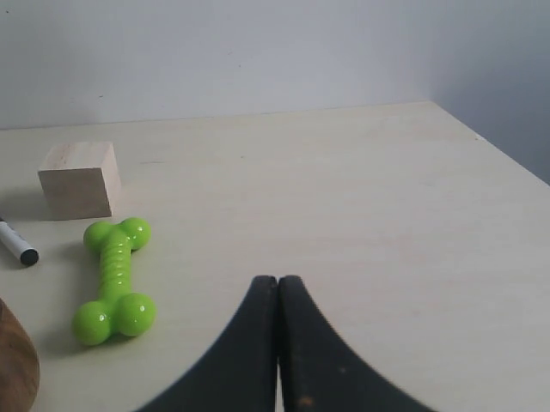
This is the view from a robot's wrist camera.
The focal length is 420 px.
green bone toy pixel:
x=114, y=280
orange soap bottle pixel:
no orange soap bottle in this image
